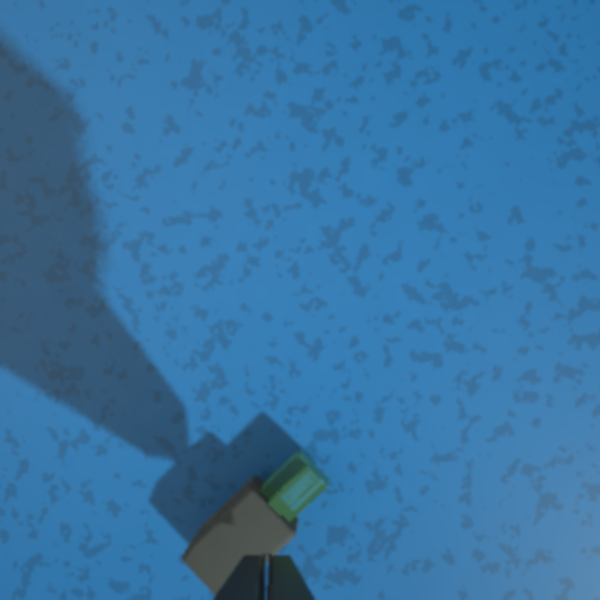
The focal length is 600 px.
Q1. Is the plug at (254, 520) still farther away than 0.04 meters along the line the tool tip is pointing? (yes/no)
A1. no

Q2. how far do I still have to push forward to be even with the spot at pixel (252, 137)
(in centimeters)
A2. approx. 4.1 centimeters

